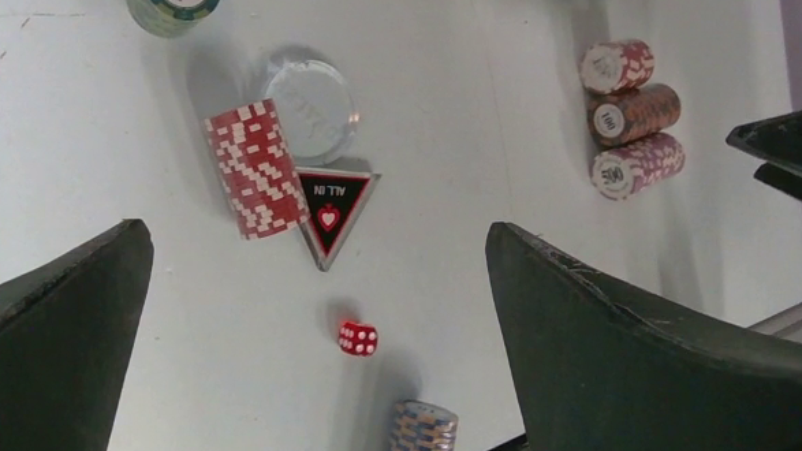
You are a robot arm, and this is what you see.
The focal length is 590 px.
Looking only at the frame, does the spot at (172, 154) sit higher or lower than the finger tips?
higher

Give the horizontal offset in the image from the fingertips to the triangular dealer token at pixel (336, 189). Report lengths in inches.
right 0.5 in

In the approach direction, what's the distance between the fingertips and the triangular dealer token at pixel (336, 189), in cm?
about 13.4 cm

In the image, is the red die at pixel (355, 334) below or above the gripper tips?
below

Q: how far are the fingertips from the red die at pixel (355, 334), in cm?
about 22.1 cm

